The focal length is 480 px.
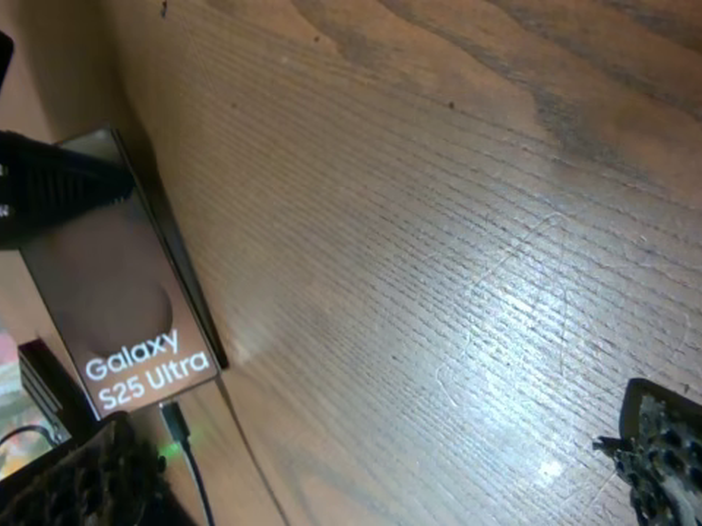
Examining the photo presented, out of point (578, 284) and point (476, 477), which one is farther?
point (476, 477)

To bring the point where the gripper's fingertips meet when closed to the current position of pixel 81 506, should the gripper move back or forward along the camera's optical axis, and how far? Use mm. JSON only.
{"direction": "back", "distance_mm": 18}

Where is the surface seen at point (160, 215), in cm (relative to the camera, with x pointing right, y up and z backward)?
(-11.6, 2.9, -29.1)

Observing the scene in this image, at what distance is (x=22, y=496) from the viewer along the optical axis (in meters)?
0.064

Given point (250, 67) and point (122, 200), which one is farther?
point (122, 200)

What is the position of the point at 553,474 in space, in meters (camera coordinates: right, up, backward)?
(0.072, -0.076, -0.167)

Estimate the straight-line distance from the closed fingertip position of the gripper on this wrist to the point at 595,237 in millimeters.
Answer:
93

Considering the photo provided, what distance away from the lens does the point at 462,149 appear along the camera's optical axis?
158 millimetres

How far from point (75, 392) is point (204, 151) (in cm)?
35.0

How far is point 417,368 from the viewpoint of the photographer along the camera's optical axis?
19.4 centimetres

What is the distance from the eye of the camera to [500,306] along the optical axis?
0.536 feet

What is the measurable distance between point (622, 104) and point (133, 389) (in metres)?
0.286

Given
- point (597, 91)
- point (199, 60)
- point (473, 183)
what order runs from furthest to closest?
point (199, 60) → point (473, 183) → point (597, 91)

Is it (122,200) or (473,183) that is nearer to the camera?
(473,183)

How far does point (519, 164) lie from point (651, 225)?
0.041m

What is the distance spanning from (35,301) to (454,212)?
1.601 feet

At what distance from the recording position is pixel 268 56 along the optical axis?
0.662 feet

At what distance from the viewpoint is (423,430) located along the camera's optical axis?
20.1 centimetres

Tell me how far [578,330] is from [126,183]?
247mm

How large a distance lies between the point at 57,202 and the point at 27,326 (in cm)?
35.0

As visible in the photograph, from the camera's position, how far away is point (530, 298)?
156mm

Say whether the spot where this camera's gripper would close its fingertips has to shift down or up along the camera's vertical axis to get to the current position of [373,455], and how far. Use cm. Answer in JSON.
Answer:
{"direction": "down", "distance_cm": 5.7}

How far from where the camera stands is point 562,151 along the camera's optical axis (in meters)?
0.138

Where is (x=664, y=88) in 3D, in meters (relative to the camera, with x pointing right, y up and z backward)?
(0.081, 0.045, -0.119)

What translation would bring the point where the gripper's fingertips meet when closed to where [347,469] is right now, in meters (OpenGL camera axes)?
(-0.004, -0.071, -0.146)

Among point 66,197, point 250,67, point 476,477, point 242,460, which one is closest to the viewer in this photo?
point 476,477

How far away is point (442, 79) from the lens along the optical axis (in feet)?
0.512
